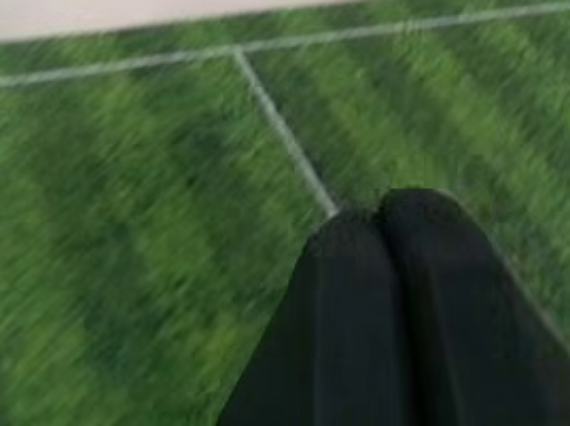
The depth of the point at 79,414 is 4.8in.
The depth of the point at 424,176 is 6.6in.
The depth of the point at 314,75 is 7.4in.
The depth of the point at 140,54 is 7.2in.
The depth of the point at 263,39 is 7.6in.
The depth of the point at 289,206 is 6.1in.
